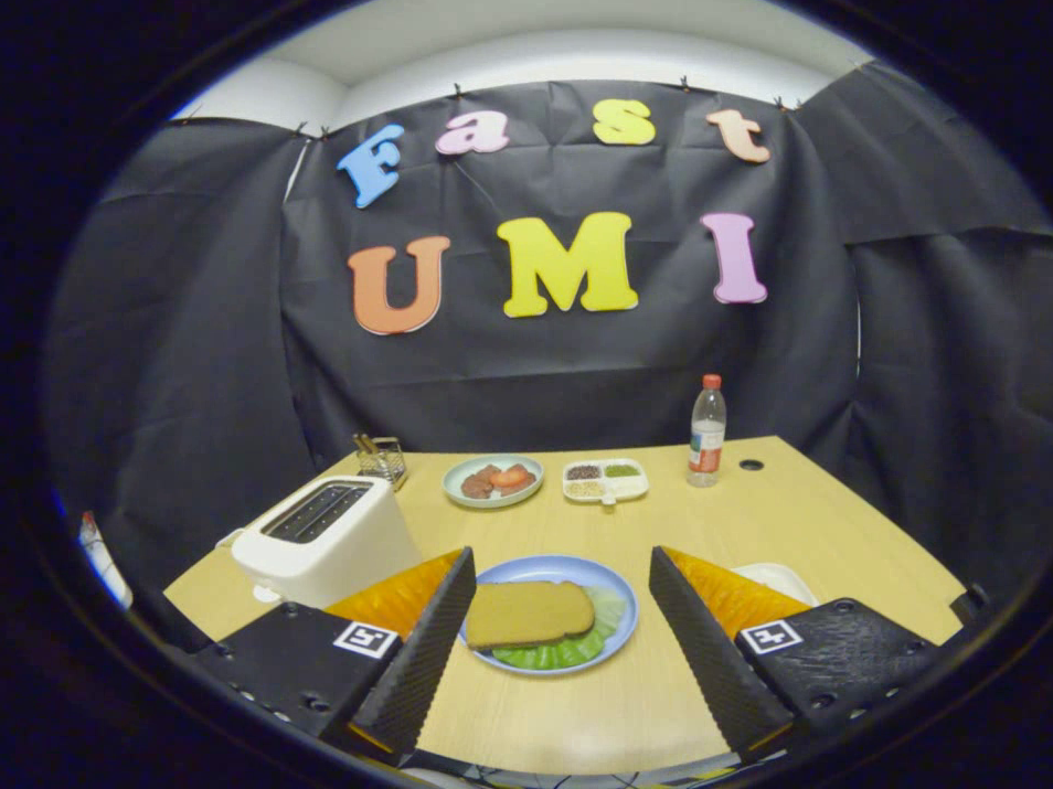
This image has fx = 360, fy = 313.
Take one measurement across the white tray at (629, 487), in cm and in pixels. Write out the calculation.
Real size ≈ 16.3 cm
Edge pixels: (561, 483), (645, 477)
Size in pixels = √((645 - 561)² + (483 - 477)²) = 84 px
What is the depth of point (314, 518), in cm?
26.4
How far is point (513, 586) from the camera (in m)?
0.341
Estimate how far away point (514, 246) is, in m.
0.866
